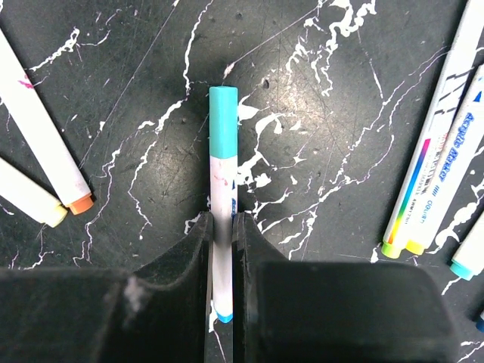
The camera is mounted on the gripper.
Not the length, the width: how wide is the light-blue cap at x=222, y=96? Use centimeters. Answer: roughly 1.2 centimetres
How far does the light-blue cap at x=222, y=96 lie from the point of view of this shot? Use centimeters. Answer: roughly 12.1 centimetres
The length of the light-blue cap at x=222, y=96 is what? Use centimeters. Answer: roughly 3.0 centimetres
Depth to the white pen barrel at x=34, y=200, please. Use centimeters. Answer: roughly 13.9 centimetres
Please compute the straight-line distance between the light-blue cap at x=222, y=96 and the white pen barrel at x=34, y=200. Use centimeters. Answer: roughly 10.2 centimetres
